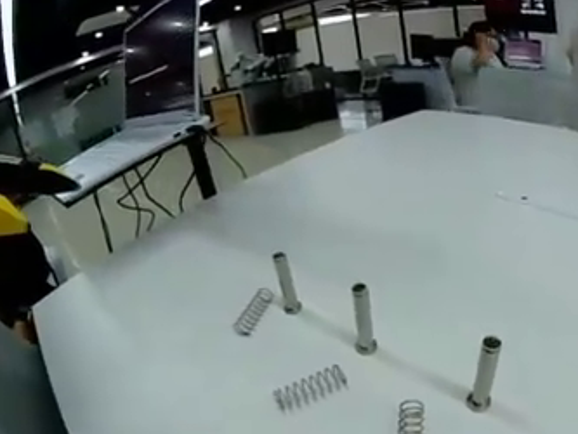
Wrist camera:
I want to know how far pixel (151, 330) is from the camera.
approximately 0.348 m
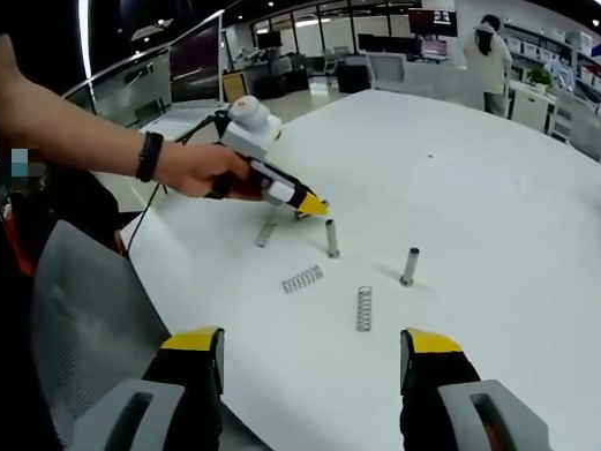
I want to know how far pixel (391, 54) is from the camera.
approximately 1.654 m
